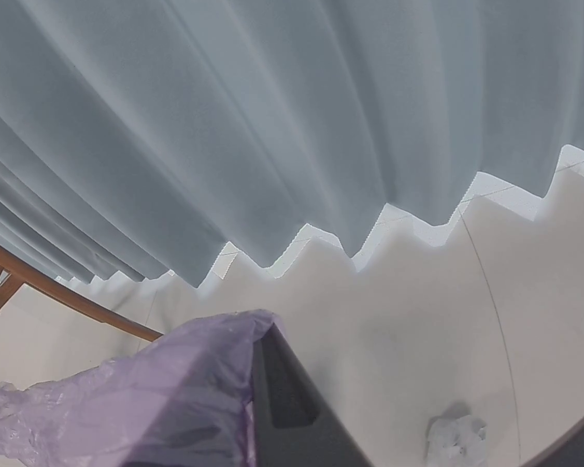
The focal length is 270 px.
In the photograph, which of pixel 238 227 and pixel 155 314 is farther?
pixel 155 314

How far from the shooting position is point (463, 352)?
376mm

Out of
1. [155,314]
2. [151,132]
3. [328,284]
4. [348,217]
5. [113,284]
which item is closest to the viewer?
[151,132]

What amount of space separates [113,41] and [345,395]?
2.002ft

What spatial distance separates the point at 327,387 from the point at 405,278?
0.228m

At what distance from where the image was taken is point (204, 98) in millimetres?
336

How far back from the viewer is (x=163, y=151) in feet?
1.101

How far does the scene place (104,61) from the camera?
230 millimetres

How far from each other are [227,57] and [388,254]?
433 mm

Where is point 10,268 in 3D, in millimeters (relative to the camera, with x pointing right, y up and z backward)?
(-435, -79, -287)

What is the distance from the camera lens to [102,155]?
0.379 m

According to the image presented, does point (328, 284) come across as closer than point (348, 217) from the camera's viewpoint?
No

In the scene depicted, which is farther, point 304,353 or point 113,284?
point 113,284

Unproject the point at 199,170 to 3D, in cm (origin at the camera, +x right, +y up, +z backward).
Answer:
(-14.0, 9.4, -38.6)

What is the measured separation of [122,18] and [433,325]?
62.8 cm

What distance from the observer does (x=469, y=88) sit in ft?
0.890

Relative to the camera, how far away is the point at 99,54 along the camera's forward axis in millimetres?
223

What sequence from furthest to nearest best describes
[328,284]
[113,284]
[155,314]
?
[113,284] → [155,314] → [328,284]

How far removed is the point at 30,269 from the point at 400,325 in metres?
0.618

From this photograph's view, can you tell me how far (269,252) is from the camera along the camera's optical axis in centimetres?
57.8

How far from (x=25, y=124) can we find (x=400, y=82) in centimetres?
54.5

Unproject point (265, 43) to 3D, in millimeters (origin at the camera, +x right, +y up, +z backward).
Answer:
(-21, 179, -216)

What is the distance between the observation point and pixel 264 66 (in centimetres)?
22.9
